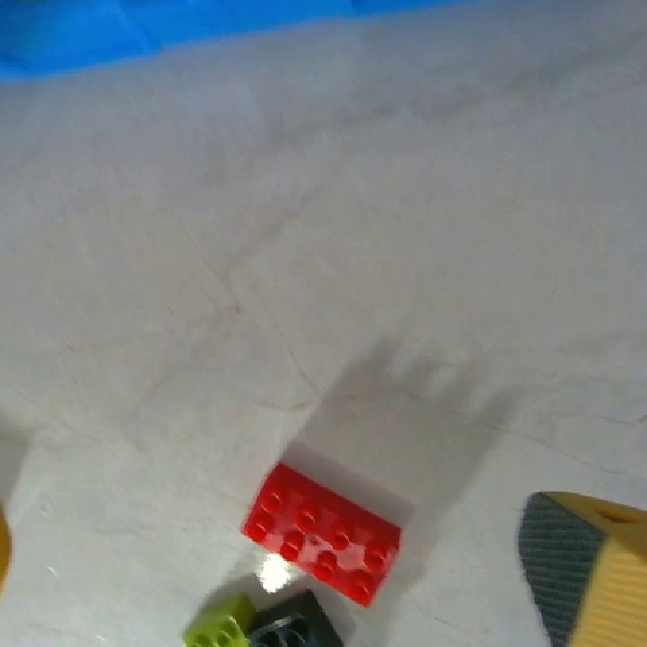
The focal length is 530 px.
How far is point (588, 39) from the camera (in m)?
0.202
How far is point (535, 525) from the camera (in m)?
0.090
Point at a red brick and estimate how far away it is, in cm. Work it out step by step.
Location: (324, 535)
Opposite edges: (256, 497), (388, 571)
Size in pixels = √((388 - 256)² + (571 - 497)²) = 151 px
Real size ≈ 6.2 cm
Distance = focal length · real size / size in pixels = 530 · 6.2 / 151 = 21.8 cm
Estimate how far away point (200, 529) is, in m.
0.266
